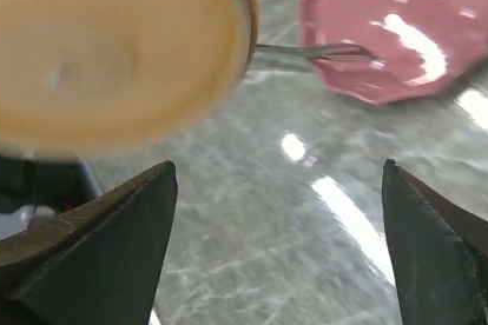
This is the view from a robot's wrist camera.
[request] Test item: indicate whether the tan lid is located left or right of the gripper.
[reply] I'm going with left.
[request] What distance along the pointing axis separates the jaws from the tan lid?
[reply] 0.020m or so.
